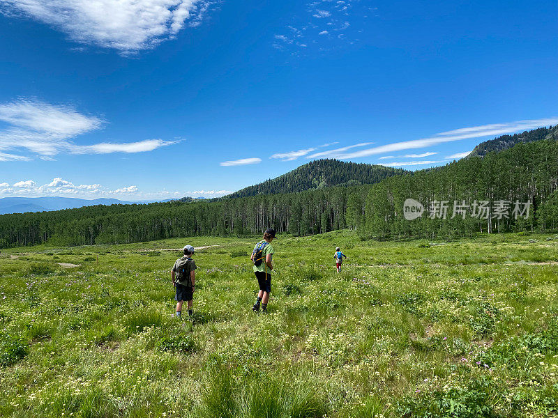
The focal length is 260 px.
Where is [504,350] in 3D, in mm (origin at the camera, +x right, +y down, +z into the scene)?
(4959, 3120, 5617)

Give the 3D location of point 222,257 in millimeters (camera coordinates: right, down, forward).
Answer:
(-9731, 8298, 43750)

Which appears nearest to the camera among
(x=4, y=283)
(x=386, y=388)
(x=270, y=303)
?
(x=386, y=388)

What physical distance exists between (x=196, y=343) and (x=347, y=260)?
21.7 m

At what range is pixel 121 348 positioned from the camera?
6.54 metres

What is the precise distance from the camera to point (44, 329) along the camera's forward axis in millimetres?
8125

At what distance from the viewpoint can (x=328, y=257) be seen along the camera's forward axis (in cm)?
3203

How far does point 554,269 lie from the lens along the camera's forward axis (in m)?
16.0

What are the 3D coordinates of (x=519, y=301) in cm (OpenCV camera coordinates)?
(888, 342, 945)

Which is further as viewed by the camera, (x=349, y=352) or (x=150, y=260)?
(x=150, y=260)

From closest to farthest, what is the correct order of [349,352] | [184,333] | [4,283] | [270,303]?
[349,352] < [184,333] < [270,303] < [4,283]

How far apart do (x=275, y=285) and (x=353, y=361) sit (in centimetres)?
820

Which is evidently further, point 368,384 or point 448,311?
point 448,311

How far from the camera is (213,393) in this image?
403cm

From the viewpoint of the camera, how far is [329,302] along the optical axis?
10.1 metres

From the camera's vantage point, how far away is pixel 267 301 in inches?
375

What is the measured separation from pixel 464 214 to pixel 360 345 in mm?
86609

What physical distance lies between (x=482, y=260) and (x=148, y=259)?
47.2m

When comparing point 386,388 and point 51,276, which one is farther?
point 51,276

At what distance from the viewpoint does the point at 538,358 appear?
5.15m

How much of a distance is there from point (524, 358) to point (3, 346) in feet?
39.7

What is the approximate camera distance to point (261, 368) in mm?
5141

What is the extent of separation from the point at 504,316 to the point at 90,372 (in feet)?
35.7
